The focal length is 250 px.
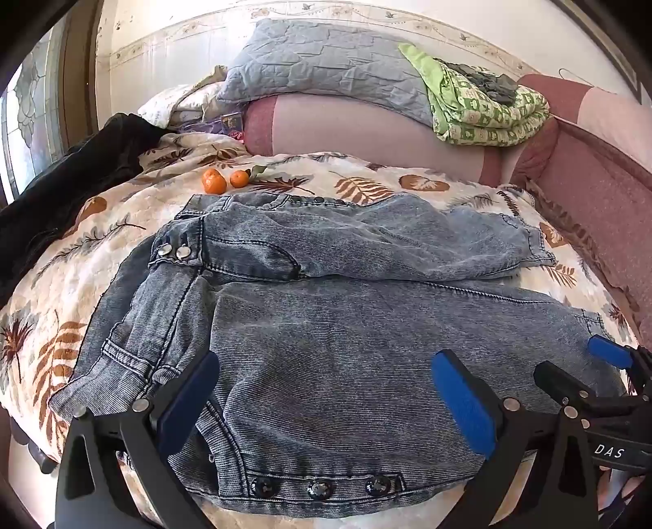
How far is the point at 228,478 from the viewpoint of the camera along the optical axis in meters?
0.094

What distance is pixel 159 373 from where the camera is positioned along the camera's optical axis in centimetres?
12.3

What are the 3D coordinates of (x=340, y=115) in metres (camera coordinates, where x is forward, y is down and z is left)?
(0.555, -0.433, -0.041)

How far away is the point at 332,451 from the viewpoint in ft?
0.368

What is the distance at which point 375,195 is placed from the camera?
395 millimetres

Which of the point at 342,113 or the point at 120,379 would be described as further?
the point at 342,113

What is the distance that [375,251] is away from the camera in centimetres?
22.6

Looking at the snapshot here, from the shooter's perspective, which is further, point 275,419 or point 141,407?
point 275,419

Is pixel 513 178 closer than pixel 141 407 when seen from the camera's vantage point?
No

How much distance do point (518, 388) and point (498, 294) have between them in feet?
0.361

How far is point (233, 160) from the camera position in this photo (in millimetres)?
523

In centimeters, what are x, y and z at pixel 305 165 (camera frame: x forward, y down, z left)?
(50.0, -25.0, 4.2)

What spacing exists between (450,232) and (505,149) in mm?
615

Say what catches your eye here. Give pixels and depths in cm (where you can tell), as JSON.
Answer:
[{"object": "pink padded headboard", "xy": [346, 130], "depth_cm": 57.0}, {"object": "leaf-print bedspread", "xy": [61, 285]}, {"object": "pants", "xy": [326, 325], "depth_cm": 17.3}]

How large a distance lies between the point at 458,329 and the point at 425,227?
0.544ft

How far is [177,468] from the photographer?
8.8 cm

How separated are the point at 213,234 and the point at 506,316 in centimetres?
29.5

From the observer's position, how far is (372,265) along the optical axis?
22.3cm
